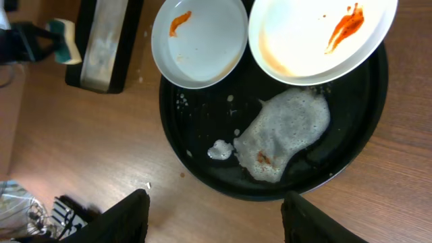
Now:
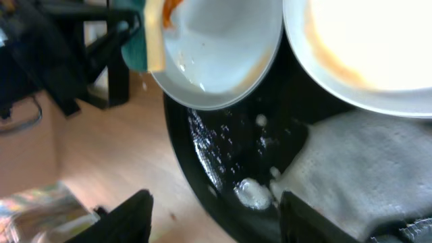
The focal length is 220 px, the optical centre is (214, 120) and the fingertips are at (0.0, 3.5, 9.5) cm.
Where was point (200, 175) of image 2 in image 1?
[182, 142]
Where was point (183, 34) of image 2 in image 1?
[183, 41]
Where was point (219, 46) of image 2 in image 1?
[206, 51]
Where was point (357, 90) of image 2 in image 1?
[286, 77]
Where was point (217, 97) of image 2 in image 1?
[201, 83]
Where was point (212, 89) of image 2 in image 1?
[198, 78]
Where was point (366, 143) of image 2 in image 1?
[290, 108]
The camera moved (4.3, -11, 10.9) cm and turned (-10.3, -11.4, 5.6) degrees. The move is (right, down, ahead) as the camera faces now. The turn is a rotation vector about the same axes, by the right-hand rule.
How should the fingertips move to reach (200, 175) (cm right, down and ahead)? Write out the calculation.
In image 1: (182, 142)
Lens distortion: small
Without the rotation = (182, 142) rotated by (10.3, 11.4, -5.6) degrees = (226, 103)
Shift in y = 103 − 175 = -72 px
Pixels from centre = 103 − 120 = -17 px
Depth = (focal length × move down − pixels from centre × move ahead) ÷ shift = (220 × (-11) − (-17) × 10.9) ÷ (-72) = (-2420 − (-185.3)) ÷ (-72) = -2234.7 ÷ (-72) = 31.0 cm
Right of the camera = (x − centre x) × depth ÷ focal length = (200 − 214) × 31.0 ÷ 220 = -2.0 cm
Down from the camera = (y − centre y) × depth ÷ focal length = (175 − 120) × 31.0 ÷ 220 = 7.8 cm
From the fingertips = (right, down, depth) − fingertips = (-2.0, 7.8, 31.0) − (0.0, 3.5, 9.5) = (-2.0, 4.3, 21.5) cm
Would closing now pinch that exact spot? no
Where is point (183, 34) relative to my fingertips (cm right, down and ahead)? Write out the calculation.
In image 1: (183, 41)
Lens distortion: small
Without the rotation = (183, 41) rotated by (10.3, 11.4, -5.6) degrees = (216, -4)
Shift in y = -4 − 34 = -38 px
Pixels from centre = -4 − 120 = -124 px
Depth = (focal length × move down − pixels from centre × move ahead) ÷ shift = (220 × (-11) − (-124) × 10.9) ÷ (-38) = (-2420 − (-1351.6)) ÷ (-38) = -1068.4 ÷ (-38) = 28.1 cm
Right of the camera = (x − centre x) × depth ÷ focal length = (183 − 214) × 28.1 ÷ 220 = -4.0 cm
Down from the camera = (y − centre y) × depth ÷ focal length = (34 − 120) × 28.1 ÷ 220 = -11.0 cm
From the fingertips = (right, down, depth) − fingertips = (-4.0, -11.0, 28.1) − (0.0, 3.5, 9.5) = (-4.0, -14.5, 18.6) cm
Would closing now pinch that exact spot? no
